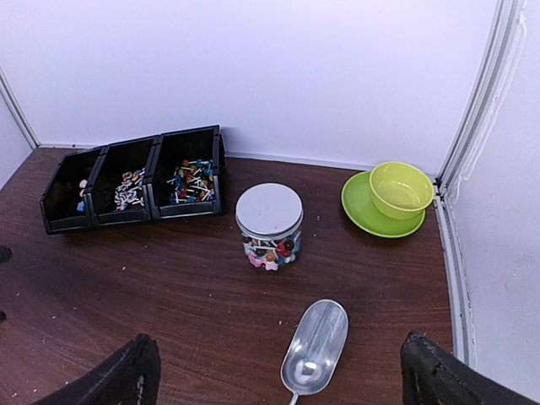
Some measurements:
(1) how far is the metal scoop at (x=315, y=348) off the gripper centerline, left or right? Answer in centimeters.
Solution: Approximately 4.4 cm to the right.
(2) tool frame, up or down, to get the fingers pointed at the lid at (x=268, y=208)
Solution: It's down.
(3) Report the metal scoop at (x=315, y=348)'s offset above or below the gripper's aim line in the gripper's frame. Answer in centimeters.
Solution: It's 17.6 cm down in the gripper's frame.
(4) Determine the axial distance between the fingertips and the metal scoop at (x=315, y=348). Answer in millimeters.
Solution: 134 mm more.
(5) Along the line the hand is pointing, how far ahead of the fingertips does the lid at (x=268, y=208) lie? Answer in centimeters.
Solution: 26.6 cm forward.
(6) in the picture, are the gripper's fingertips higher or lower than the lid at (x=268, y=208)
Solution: In the picture, the gripper's fingertips appear lower than the lid at (x=268, y=208).
